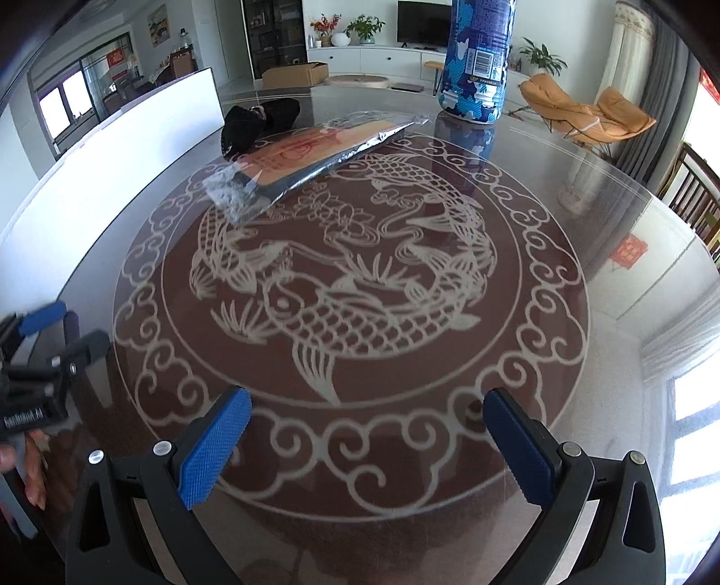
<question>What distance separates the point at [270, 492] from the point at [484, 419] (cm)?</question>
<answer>Around 10cm, point to point.</answer>
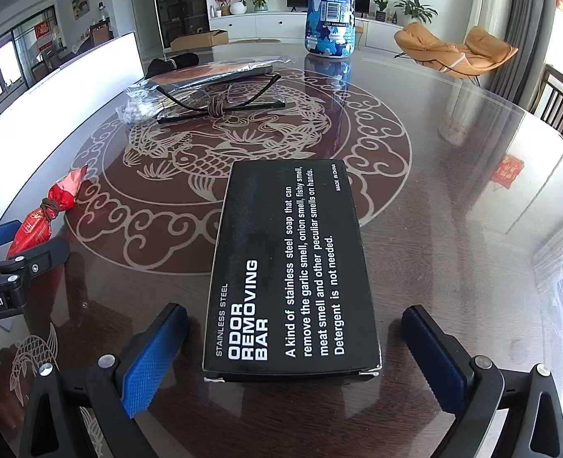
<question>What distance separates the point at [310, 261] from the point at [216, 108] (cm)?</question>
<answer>Around 20cm, point to point.</answer>
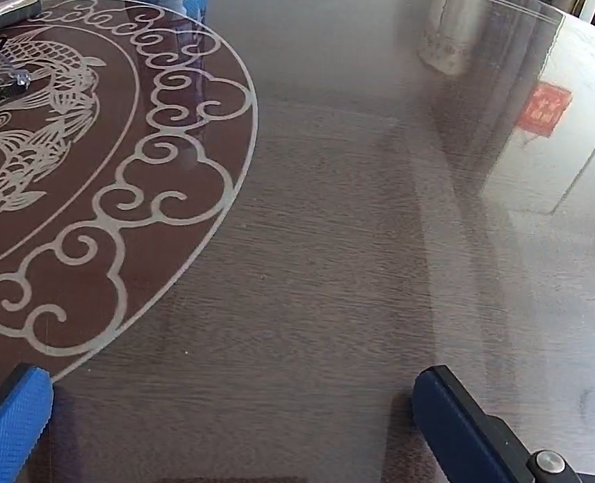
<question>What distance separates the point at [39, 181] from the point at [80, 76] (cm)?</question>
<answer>Around 8cm, point to point.</answer>
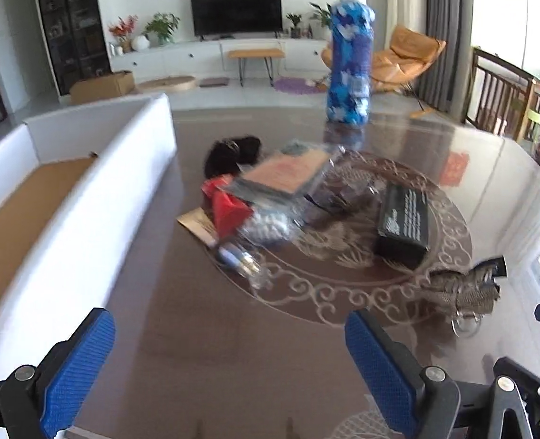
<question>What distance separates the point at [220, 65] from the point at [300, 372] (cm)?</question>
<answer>Around 285cm, point to point.</answer>
